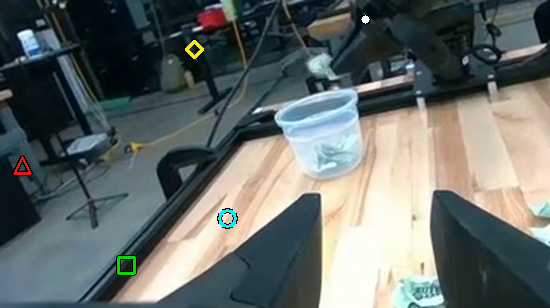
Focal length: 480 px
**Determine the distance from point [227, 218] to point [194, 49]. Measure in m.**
Roughly 4.10 metres

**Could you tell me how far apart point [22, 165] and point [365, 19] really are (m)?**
Roughly 3.74 metres

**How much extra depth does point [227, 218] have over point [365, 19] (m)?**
Roughly 0.10 metres

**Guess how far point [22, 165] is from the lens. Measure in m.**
Roughly 3.71 metres

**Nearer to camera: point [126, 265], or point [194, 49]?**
Point [126, 265]

